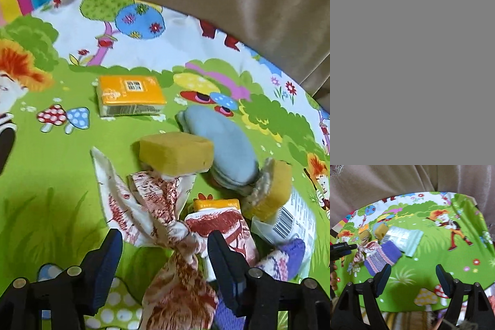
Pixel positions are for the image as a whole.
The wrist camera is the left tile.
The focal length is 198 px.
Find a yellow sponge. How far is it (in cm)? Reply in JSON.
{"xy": [177, 153], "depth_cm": 15.6}
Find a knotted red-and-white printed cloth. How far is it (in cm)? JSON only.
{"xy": [174, 239], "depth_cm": 13.6}
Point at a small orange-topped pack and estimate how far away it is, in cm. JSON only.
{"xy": [217, 205], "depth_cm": 17.6}
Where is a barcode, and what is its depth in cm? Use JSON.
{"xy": [284, 222], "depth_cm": 18.0}
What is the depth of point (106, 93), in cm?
19.3
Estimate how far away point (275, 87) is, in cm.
38.0
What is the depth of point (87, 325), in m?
0.122
